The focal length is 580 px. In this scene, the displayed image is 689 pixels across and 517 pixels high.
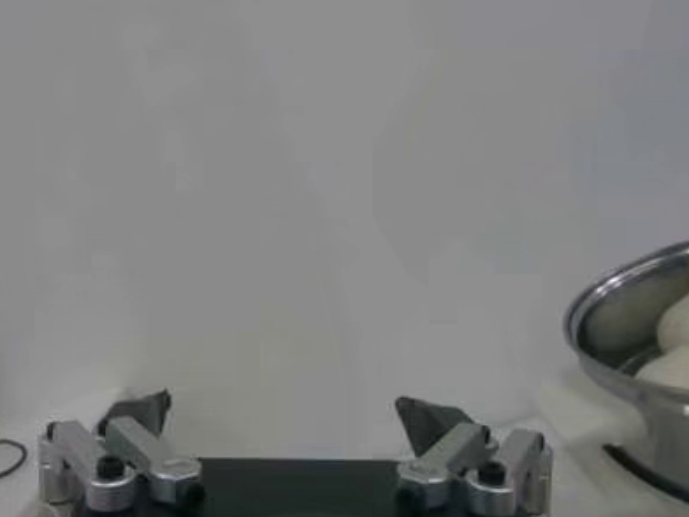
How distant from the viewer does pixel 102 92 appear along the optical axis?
0.688 m

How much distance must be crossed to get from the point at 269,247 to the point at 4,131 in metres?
0.379

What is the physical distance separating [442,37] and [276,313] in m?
0.379

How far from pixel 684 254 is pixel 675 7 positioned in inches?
11.68

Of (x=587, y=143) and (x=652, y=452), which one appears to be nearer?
(x=652, y=452)

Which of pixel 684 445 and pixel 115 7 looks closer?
pixel 684 445

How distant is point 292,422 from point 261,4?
521 mm

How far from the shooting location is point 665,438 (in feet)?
1.156

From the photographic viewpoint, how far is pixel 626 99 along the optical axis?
0.680m

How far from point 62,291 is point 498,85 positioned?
60.0 centimetres

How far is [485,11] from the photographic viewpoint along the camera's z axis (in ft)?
2.185

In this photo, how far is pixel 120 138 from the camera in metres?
0.697

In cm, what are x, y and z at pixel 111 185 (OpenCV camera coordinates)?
(-29.9, -9.4, 70.8)

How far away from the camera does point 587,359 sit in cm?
40.0

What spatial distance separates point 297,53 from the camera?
0.678 m

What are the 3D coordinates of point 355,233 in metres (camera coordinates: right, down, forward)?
(0.011, -0.031, 0.715)

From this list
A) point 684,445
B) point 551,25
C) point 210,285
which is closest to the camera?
point 684,445

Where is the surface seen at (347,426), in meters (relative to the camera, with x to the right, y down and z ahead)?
(0.001, 0.218, 0.757)

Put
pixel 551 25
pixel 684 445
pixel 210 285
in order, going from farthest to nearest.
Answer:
1. pixel 210 285
2. pixel 551 25
3. pixel 684 445

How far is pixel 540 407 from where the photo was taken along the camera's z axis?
15.97 inches

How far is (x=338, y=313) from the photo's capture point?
733mm

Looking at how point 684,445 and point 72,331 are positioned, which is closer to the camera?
point 684,445

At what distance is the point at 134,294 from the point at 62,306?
0.105m
